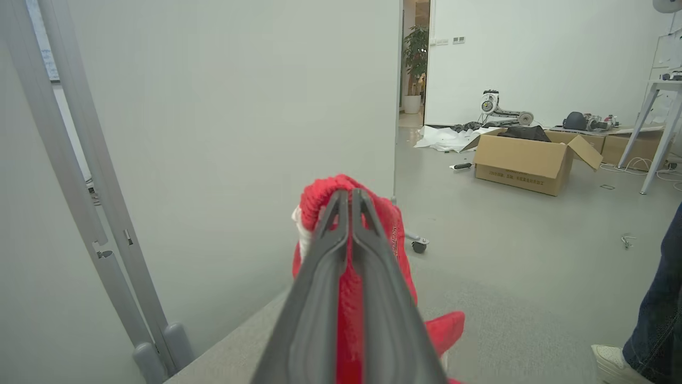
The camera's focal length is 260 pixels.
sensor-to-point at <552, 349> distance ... 43 cm
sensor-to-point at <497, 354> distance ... 42 cm
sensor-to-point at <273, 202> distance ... 77 cm
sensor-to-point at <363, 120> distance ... 104 cm
